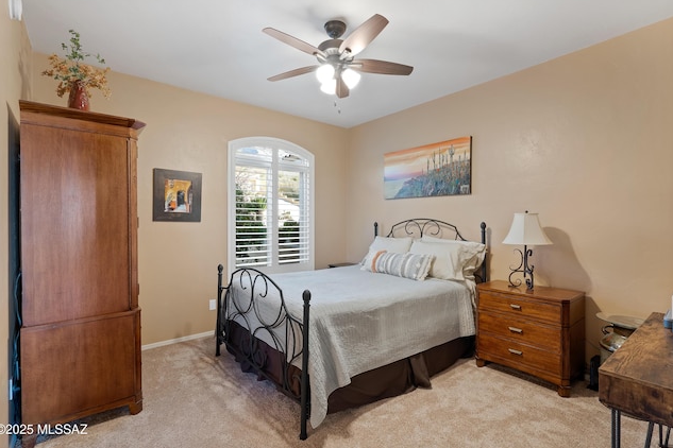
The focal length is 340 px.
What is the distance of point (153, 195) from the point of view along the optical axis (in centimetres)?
358

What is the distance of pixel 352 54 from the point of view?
2.40 m

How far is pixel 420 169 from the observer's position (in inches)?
168

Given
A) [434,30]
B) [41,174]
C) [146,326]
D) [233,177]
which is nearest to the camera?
[41,174]

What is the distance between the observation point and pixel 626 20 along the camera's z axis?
8.26 feet

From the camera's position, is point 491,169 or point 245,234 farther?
point 245,234

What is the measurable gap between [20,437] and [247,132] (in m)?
3.45

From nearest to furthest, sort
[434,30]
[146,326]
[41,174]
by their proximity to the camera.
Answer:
[41,174] → [434,30] → [146,326]

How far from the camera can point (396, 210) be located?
4.60 metres

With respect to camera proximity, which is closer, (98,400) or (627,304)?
(98,400)

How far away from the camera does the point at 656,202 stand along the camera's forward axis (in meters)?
2.57

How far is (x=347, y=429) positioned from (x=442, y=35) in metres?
2.97

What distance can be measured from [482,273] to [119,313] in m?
3.32

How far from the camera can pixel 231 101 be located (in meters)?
4.14

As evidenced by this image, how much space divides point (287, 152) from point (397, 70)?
8.08 feet

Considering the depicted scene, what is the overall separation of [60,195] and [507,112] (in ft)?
12.7

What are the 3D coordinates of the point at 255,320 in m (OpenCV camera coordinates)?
(-0.66, 0.79, 2.75)

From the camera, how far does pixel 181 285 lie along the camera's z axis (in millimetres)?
3770

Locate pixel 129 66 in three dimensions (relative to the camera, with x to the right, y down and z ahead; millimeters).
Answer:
(-1994, -1519, 3220)

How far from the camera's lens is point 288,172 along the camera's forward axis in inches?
186

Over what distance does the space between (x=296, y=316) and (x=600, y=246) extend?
2585 mm

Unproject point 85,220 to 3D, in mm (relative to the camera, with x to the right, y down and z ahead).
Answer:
(-1643, -25, 2193)

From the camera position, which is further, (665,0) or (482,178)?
(482,178)
